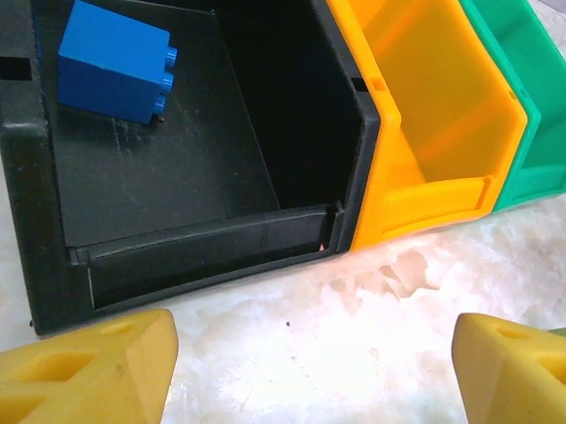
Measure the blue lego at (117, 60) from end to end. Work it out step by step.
True size ~ 4.3 cm
Edges: (100, 112), (132, 19)
Size in pixels = sqrt((132 - 100)**2 + (112 - 19)**2) = 98 px
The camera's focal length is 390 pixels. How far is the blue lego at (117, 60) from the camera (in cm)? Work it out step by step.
Depth = focal length * true size / size in pixels = 390 * 4.3 / 98 = 17.1 cm
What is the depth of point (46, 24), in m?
0.184
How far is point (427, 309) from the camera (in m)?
0.230
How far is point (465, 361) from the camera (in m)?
0.088
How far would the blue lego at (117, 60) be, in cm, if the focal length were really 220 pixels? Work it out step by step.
Depth = focal length * true size / size in pixels = 220 * 4.3 / 98 = 9.7 cm
